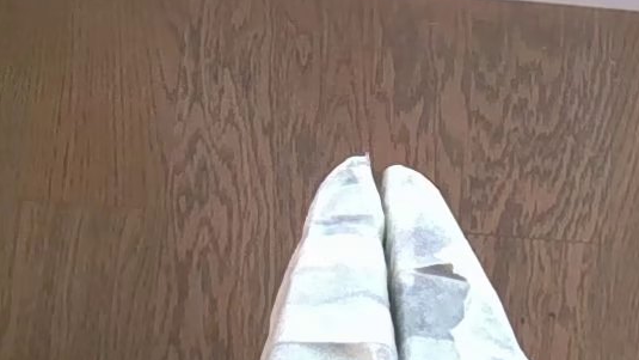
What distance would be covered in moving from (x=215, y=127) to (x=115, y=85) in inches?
3.86

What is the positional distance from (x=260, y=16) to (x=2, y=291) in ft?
1.095

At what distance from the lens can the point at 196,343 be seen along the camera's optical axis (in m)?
0.647

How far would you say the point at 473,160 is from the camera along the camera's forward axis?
697 millimetres

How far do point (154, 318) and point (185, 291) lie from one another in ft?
0.115

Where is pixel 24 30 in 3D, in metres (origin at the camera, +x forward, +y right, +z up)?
(0.698, -0.267, 0.134)

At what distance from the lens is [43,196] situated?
66.7 centimetres

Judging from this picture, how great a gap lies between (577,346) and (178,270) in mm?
354

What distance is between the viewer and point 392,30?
71.9cm

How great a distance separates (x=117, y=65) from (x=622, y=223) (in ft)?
1.563

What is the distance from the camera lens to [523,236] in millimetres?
686

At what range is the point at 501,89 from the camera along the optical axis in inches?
28.08

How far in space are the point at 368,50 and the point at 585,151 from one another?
0.218 meters

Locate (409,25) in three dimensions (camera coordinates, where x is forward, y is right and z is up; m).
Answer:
(0.721, 0.082, 0.141)

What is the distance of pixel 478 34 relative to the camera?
2.372 ft

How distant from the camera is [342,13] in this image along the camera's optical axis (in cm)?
71.9

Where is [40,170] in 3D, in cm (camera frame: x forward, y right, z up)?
(67.2, -24.6, 0.8)

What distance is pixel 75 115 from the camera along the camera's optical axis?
684 mm
